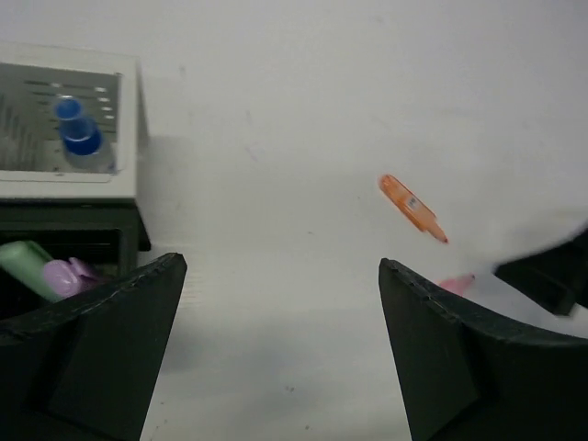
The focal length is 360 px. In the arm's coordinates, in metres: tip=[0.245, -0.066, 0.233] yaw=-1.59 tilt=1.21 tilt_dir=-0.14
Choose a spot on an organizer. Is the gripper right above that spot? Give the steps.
Organizer: at (38, 73)
Going straight down, the gripper lands at: (216, 306)
Offset right in the image ≈ -0.143 m
Offset up in the image ≈ 0.135 m
Image right, in the arm's axes = (cos(yaw), sin(yaw)) = (cos(-1.59), sin(-1.59)) = (-0.019, -1.000)
Image up, in the arm's axes = (-sin(yaw), cos(yaw)) = (1.000, -0.019)
Move = offset right × image right + offset up × image up = -0.143 × (-0.019, -1.000) + 0.135 × (1.000, -0.019) = (0.138, 0.140) m
Goal = tip + move = (0.245, -0.066) + (0.138, 0.140) = (0.383, 0.074) m
Distance to move = √(0.138² + 0.140²) = 0.197 m
Lined up (within 0.02 m)? 0.197 ≥ 0.02, so no
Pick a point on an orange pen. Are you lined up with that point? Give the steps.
Orange pen: at (413, 209)
Going straight down, the gripper lands at: (216, 306)
Offset right in the image ≈ 0.224 m
Offset up in the image ≈ 0.121 m
Image right, in the arm's axes = (cos(yaw), sin(yaw)) = (cos(-1.59), sin(-1.59)) = (-0.019, -1.000)
Image up, in the arm's axes = (-sin(yaw), cos(yaw)) = (1.000, -0.019)
Move = offset right × image right + offset up × image up = 0.224 × (-0.019, -1.000) + 0.121 × (1.000, -0.019) = (0.117, -0.226) m
Goal = tip + move = (0.245, -0.066) + (0.117, -0.226) = (0.362, -0.292) m
Distance to move = √(0.117² + (-0.226)²) = 0.254 m
Lined up (within 0.02 m)? 0.254 ≥ 0.02, so no
